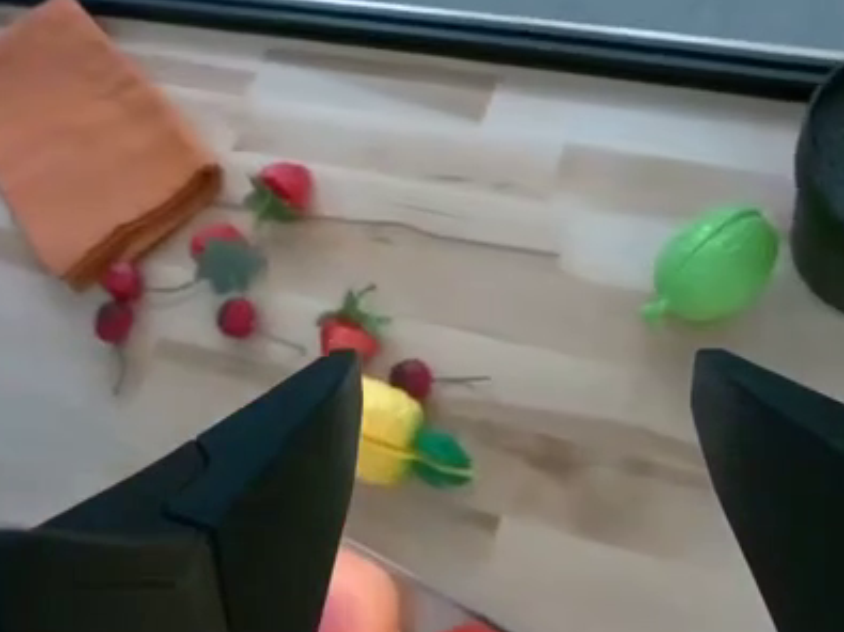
Suppose an object were set at the exact midpoint of the green toy and the red cherry at (238,319). Would it show up right of the green toy in the image? no
A tight bounding box around the green toy must grow to also include the red cherry at (238,319). Which side edge has to be pushed outward, the left or right one? left
